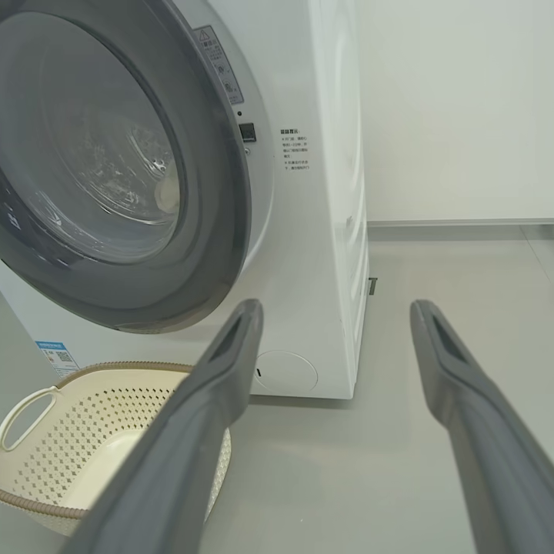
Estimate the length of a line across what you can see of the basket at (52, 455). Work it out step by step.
True size ≈ 23.3 cm
Opposite edges: (15, 507), (120, 362)
Size in pixels = √((120 − 15)² + (507 − 362)²) = 179 px
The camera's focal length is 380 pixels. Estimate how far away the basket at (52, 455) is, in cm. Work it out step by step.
Depth = focal length × true size ÷ size in pixels = 380 × 23.3 ÷ 179 = 49.5 cm
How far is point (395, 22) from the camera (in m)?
0.85
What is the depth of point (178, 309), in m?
0.50
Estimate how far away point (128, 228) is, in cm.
54.7
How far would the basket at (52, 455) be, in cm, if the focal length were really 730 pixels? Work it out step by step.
Depth = focal length × true size ÷ size in pixels = 730 × 23.3 ÷ 179 = 95.0 cm
